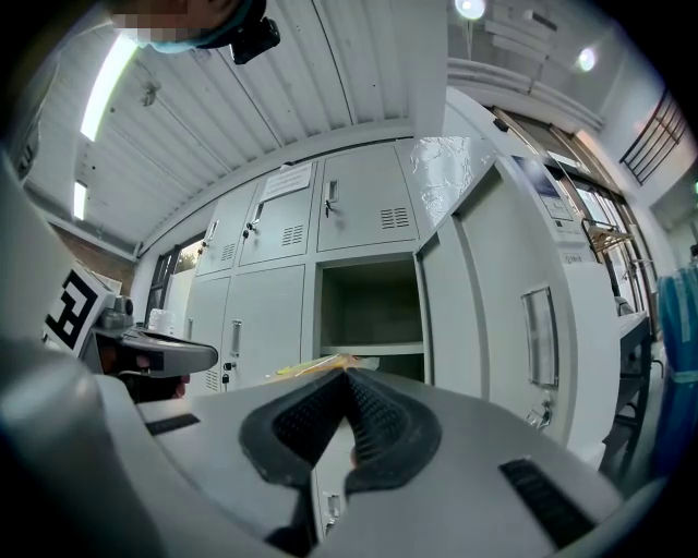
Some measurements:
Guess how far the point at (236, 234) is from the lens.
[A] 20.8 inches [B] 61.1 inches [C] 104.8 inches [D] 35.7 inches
A

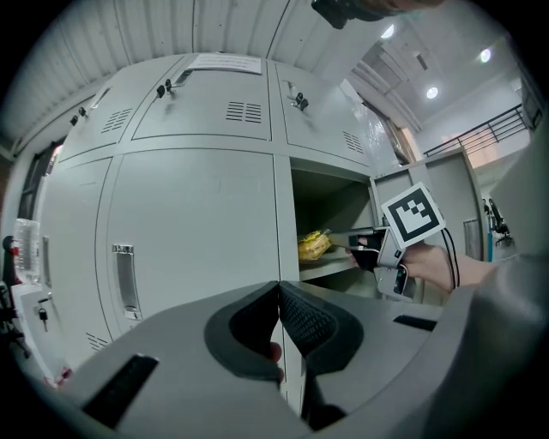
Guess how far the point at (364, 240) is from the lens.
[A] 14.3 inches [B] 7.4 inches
B

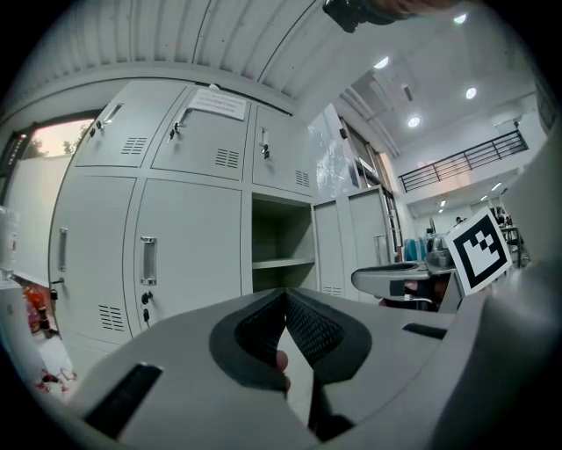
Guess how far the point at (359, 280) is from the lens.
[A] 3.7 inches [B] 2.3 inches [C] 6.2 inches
C

